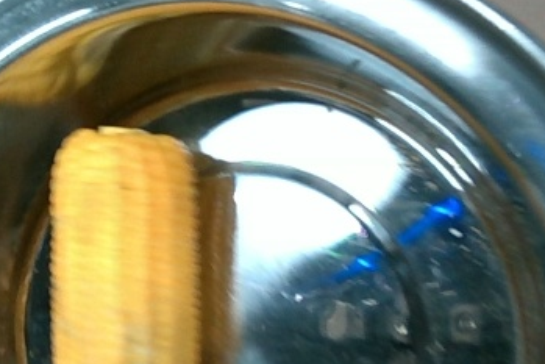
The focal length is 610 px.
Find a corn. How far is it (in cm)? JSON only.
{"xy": [125, 253], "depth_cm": 18.0}
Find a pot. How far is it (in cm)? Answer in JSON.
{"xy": [455, 225], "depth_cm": 20.7}
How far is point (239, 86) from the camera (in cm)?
21.3
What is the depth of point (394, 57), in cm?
14.1
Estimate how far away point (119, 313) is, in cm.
18.0
